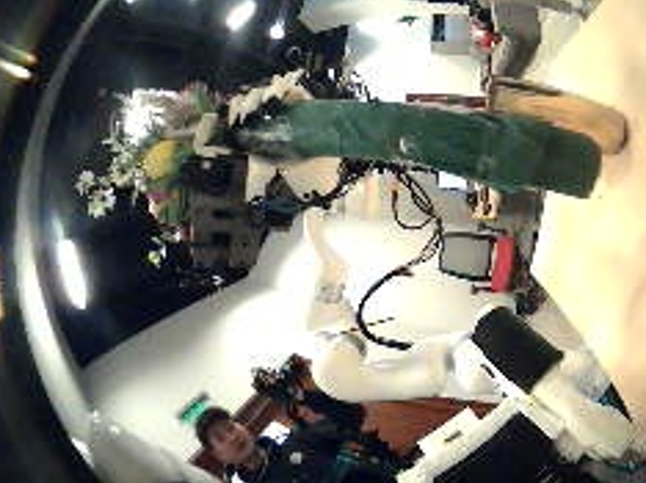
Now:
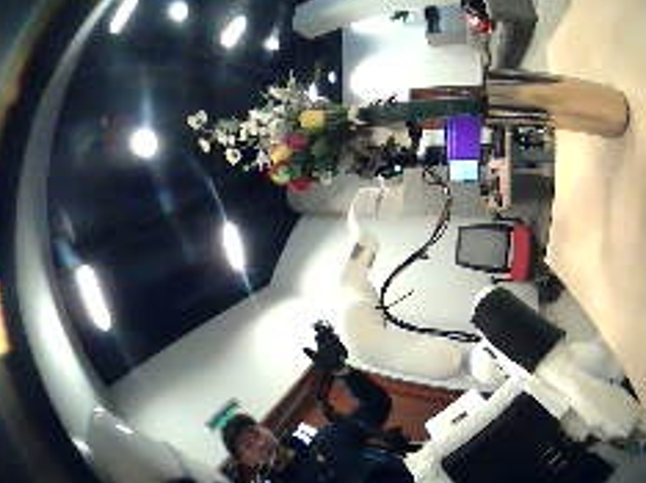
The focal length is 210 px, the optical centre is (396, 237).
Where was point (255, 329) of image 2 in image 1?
[232, 320]
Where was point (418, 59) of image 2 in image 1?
[418, 64]
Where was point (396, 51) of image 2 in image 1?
[397, 54]
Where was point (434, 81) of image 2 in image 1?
[432, 88]
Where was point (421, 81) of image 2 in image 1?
[418, 86]
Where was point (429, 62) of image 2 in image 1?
[429, 68]
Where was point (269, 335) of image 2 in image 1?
[245, 327]
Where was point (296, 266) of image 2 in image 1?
[276, 260]
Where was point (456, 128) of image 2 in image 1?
hidden
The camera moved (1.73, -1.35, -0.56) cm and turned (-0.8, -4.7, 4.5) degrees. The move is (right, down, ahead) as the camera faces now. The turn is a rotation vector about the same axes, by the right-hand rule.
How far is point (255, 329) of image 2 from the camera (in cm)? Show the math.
Same point in image 1: (232, 320)
Lens distortion: too large to triangulate
Depth: about 183.9 cm
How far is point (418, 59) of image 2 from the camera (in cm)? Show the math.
Same point in image 1: (418, 64)
Lens distortion: too large to triangulate
Depth: about 336.6 cm
